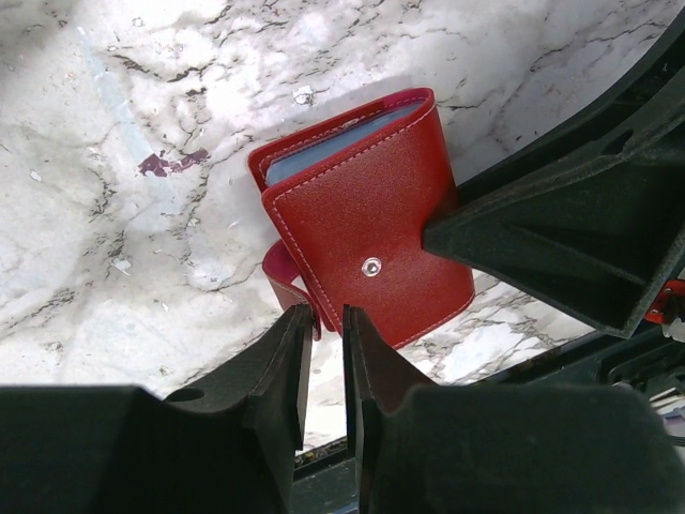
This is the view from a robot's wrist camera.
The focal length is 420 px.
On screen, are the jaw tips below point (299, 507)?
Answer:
No.
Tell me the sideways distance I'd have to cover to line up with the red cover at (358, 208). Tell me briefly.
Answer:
Maybe 1.1 centimeters right.
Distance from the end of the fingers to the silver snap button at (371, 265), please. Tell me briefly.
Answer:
The gap is 3.6 centimeters.
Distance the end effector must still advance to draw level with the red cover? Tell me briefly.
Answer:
Around 3.6 centimeters forward.
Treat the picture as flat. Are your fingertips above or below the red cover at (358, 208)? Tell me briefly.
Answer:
In the picture, the fingertips are below the red cover at (358, 208).
